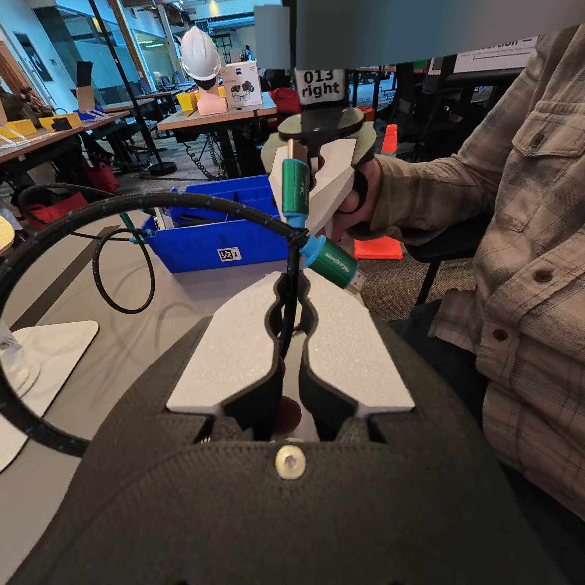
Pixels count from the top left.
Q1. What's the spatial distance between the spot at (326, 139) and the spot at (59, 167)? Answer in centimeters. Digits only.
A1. 356.6

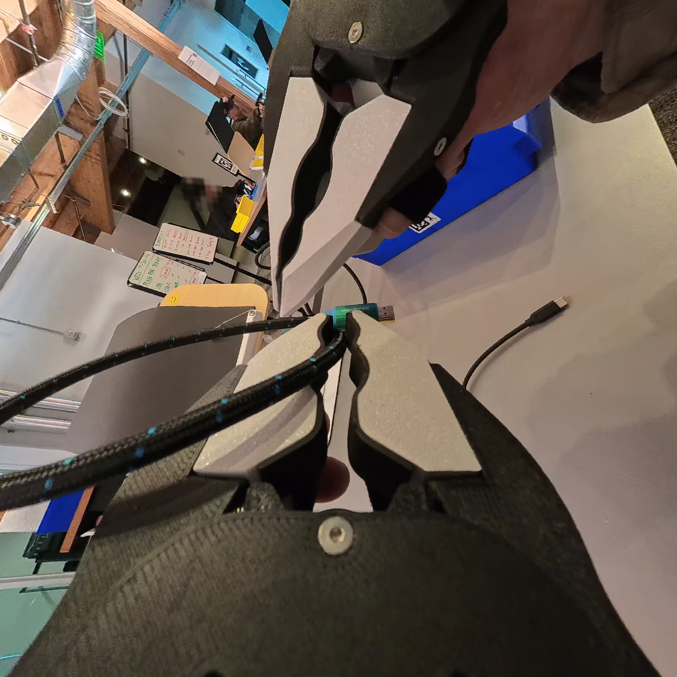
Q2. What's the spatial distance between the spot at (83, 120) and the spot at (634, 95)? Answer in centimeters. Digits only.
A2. 645.3

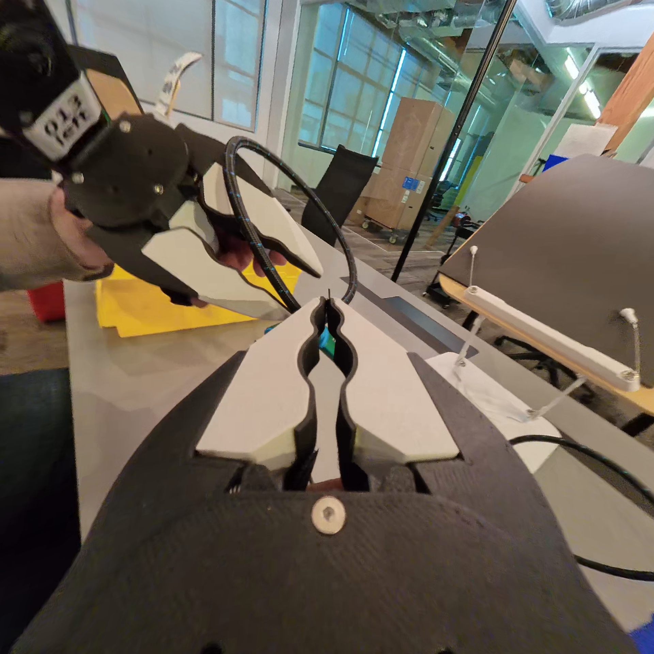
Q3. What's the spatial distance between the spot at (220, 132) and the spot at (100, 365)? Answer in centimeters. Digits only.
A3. 527.5

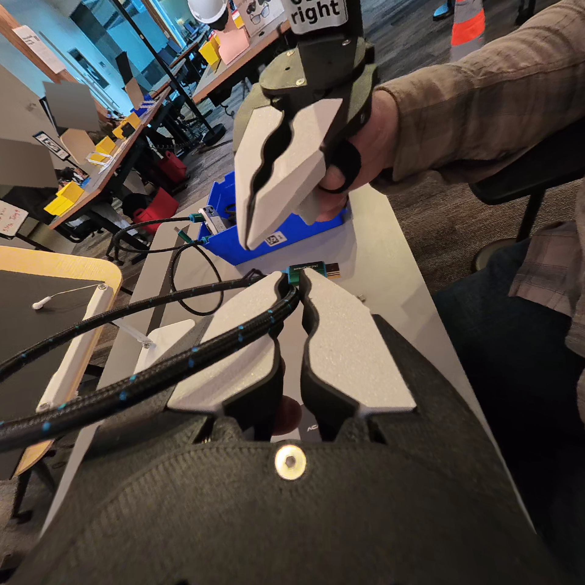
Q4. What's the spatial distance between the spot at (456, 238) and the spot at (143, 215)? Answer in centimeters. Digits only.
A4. 280.0

